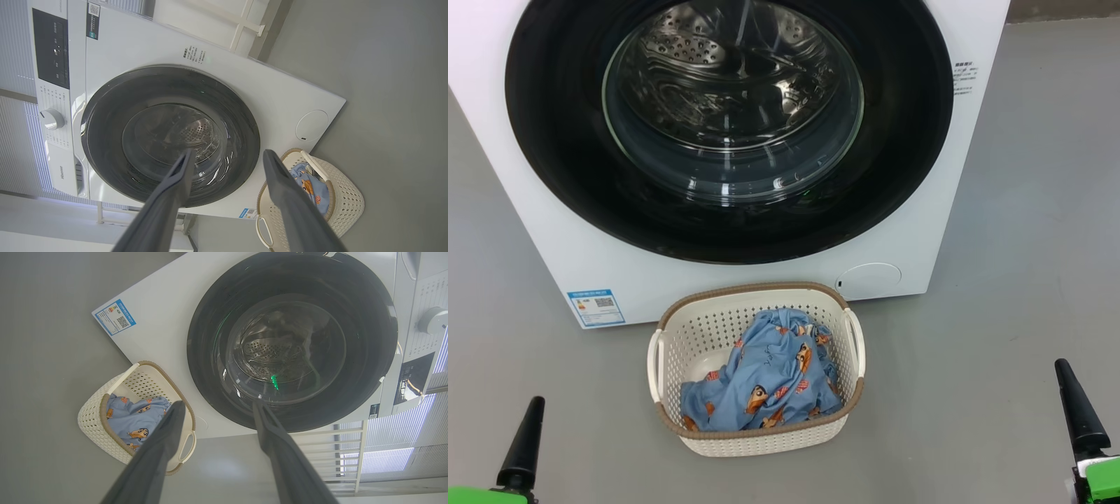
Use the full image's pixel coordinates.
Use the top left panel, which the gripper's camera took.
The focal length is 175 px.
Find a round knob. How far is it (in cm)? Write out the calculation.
Position in the image: (51, 119)
Edges: (48, 108), (55, 129)
Apparent size = √((55 − 48)² + (129 − 108)²) = 22 px
Real size ≈ 5.5 cm
Depth = focal length × real size / apparent size = 175 × 5.5 / 22 = 43.8 cm
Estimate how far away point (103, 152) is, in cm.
46.5
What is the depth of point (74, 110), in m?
0.42
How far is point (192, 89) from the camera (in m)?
0.39
